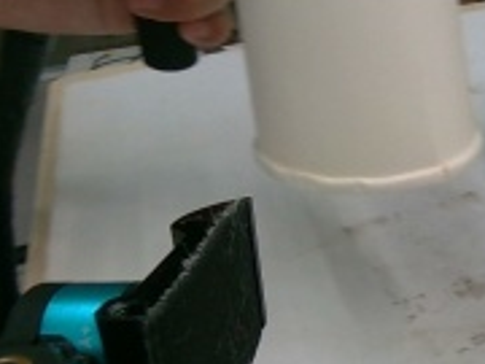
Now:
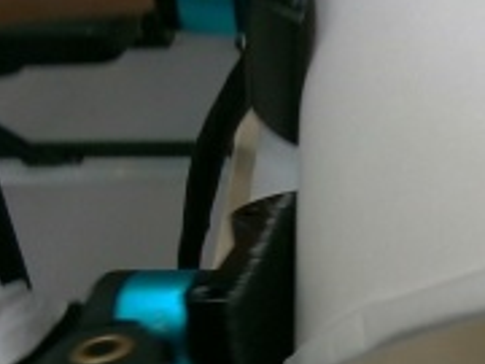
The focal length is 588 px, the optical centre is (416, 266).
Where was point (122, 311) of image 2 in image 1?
on the gripper
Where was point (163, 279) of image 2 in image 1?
on the gripper
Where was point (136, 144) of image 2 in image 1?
out of view
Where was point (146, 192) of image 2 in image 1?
out of view
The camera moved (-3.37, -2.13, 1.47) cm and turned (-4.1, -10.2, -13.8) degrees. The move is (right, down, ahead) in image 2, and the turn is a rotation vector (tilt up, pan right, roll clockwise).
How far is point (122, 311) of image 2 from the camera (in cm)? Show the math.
Same point in image 1: it moves with the camera, so can't triangulate
Depth ≈ 8.1 cm
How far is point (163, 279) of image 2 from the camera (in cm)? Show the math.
Same point in image 1: it moves with the camera, so can't triangulate
Depth ≈ 8.6 cm
